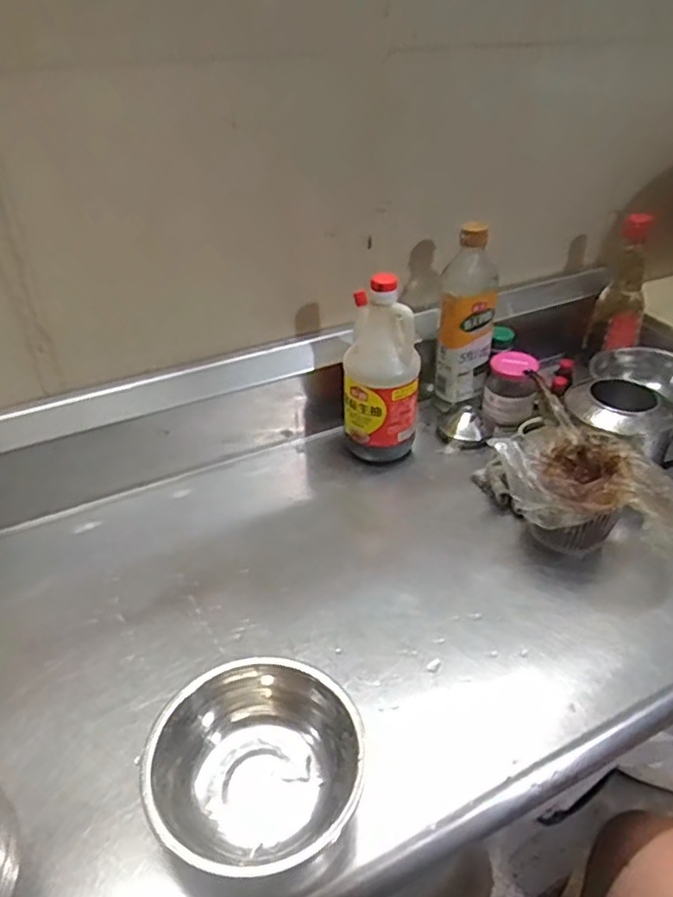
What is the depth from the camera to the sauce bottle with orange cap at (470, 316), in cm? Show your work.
Edges: (474, 222), (462, 404)
Real size across the line of sight ≈ 23.1 cm
Size in the image = √((474 − 462)² + (404 − 222)²) = 182 px
Focal length ≈ 660 px
Distance from the camera = focal length × real size / size in the image = 660 × 23.1 / 182 = 83.8 cm
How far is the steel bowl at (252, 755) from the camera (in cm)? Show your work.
Edges: (140, 764), (363, 764)
Real size across the line of sight ≈ 16.1 cm
Size in the image = 363 − 140 = 223 px
Distance from the camera = focal length × real size / size in the image = 660 × 16.1 / 223 = 47.7 cm
